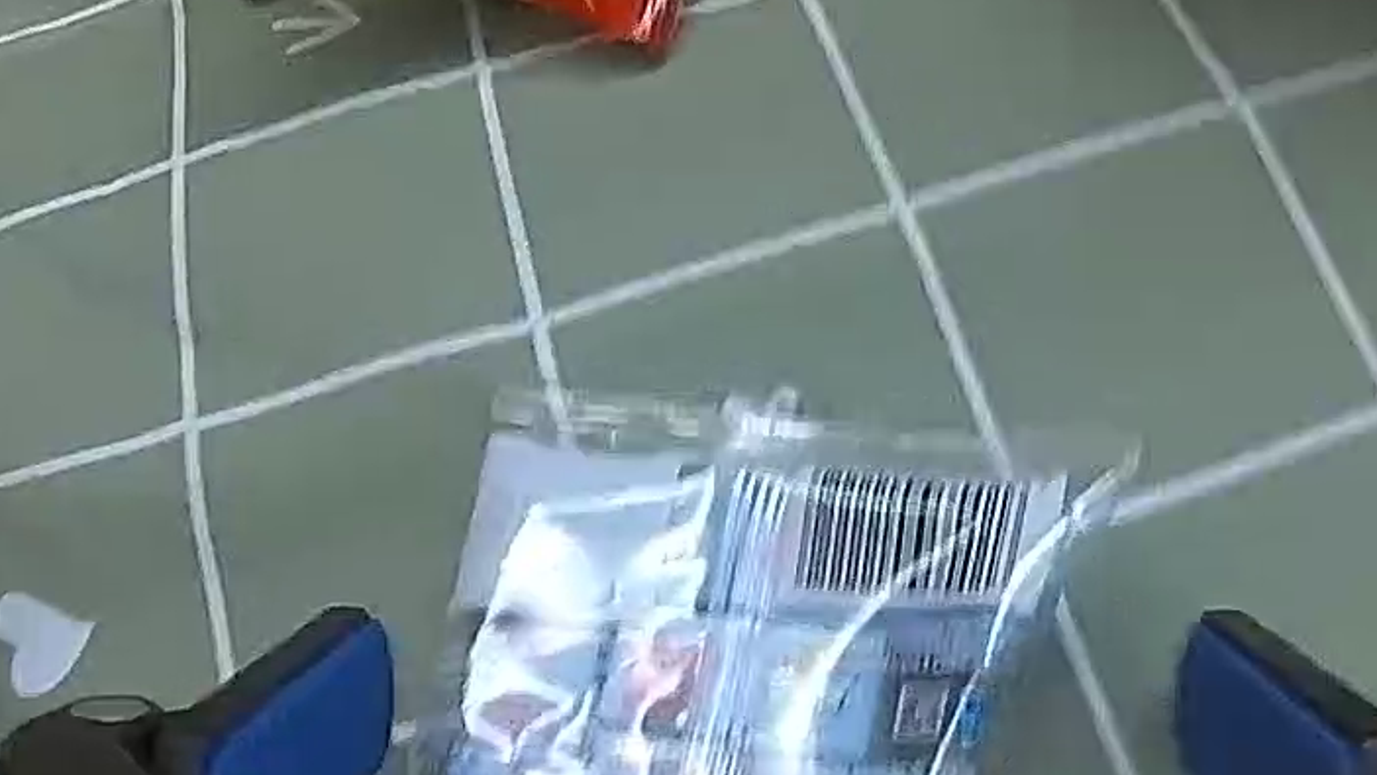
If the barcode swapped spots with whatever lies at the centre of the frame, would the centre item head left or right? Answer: right
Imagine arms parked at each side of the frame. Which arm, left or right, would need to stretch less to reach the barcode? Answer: right
